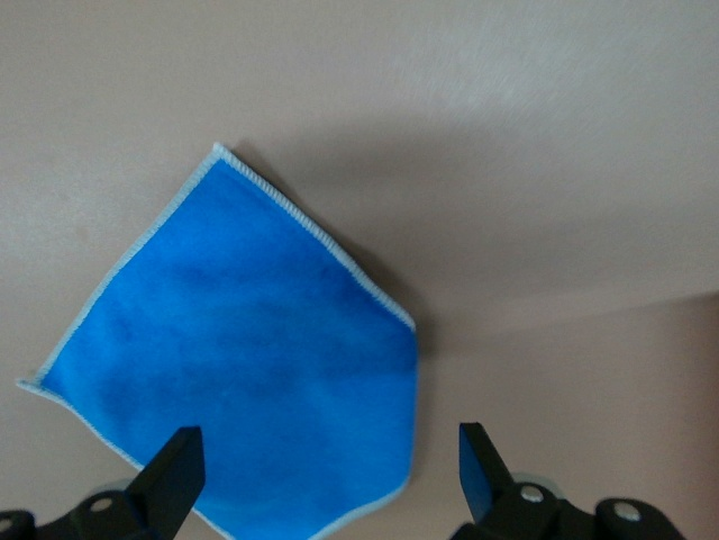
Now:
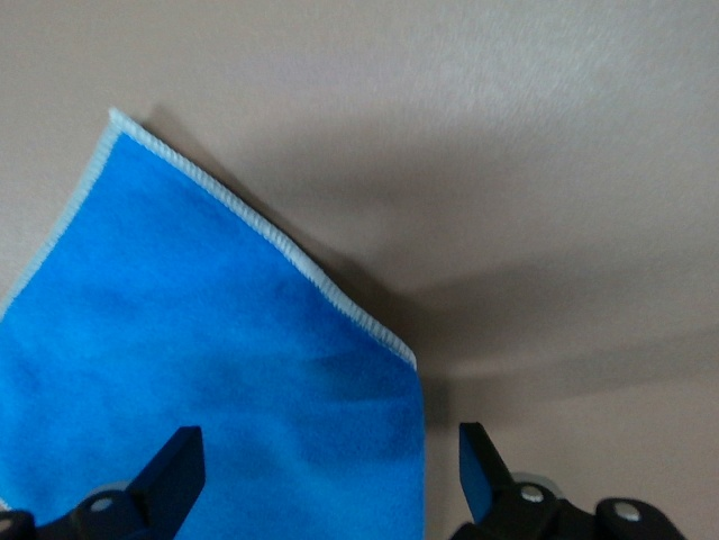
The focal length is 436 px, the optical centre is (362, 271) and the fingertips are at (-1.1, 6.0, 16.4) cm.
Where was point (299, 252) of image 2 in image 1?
[338, 248]
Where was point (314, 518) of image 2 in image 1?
[331, 440]
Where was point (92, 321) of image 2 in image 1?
[181, 289]
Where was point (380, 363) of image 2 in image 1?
[390, 326]
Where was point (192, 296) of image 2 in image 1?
[259, 274]
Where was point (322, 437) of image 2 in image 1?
[345, 378]
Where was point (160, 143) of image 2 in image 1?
[246, 167]
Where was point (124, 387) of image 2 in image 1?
[195, 340]
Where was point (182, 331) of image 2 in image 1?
[250, 299]
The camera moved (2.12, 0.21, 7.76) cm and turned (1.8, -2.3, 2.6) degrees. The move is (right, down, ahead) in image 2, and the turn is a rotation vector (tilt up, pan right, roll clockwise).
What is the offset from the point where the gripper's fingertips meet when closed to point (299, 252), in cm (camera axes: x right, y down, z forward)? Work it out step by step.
In image 1: (338, 248)
Lens distortion: small
Corrected for the turn = (338, 248) rotated by (-1.8, 2.3, -2.6) degrees = (355, 262)
Parallax in x = 355 - 299 = 56 px
Pixels from centre = 355 - 362 = -7 px
Depth = (focal length * move right - pixels from centre * move ahead) / parallax = (436 * 2.12 - (-7) * 7.76) / 56 = (924.32 - (-54.32)) / 56 = 978.64 / 56 = 17.5 cm
Right of the camera = (x - centre x) * depth / focal length = (299 - 362) * 17.5 / 436 = -2.5 cm
Down from the camera = (y - centre y) * depth / focal length = (252 - 271) * 17.5 / 436 = -0.8 cm
Offset = (right, down, depth) - fingertips = (-2.5, -0.8, 17.5) - (-1.1, 6.0, 16.4) = (-1.4, -6.8, 1.1) cm
Between the fingers? no
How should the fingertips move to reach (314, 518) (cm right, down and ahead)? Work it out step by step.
In image 1: (331, 440)
Lens distortion: small
Corrected for the turn = (331, 440) rotated by (-1.8, 2.3, -2.6) degrees = (356, 457)
Parallax in y = 457 - 518 = -61 px
Pixels from centre = 457 - 271 = 186 px
Depth = (focal length * move down - pixels from centre * move ahead) / parallax = (436 * 0.21 - 186 * 7.76) / (-61) = (91.56 - 1443.36) / (-61) = -1351.8 / (-61) = 22.2 cm
Right of the camera = (x - centre x) * depth / focal length = (314 - 362) * 22.2 / 436 = -2.4 cm
Down from the camera = (y - centre y) * depth / focal length = (518 - 271) * 22.2 / 436 = 12.6 cm
Offset = (right, down, depth) - fingertips = (-2.4, 12.6, 22.2) - (-1.1, 6.0, 16.4) = (-1.3, 6.6, 5.8) cm
Between the fingers? no
